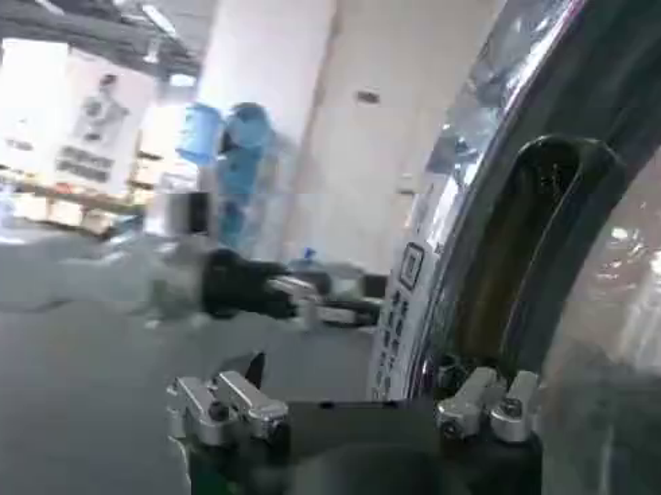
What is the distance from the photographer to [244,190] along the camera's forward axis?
2232 millimetres

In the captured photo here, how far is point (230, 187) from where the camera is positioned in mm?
2237

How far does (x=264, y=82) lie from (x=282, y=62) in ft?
0.465

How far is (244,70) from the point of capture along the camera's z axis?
7.883 ft

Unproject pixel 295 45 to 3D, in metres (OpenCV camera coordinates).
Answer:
(-0.187, -1.076, 2.387)

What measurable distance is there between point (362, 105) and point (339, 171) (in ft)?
1.207

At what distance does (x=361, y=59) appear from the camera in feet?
7.788

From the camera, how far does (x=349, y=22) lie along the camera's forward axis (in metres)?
2.375

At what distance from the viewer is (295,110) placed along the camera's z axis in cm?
238.4

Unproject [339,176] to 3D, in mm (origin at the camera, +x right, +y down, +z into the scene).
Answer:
(49, -375, 2391)

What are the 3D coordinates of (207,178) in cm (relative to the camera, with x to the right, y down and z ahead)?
(-61.3, -34.5, 223.4)

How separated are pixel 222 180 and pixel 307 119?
1.852 ft

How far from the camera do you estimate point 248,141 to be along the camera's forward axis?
7.327 ft

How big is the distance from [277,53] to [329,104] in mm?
389

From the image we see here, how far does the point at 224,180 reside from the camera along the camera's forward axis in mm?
2236

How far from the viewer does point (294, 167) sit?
2.391 meters
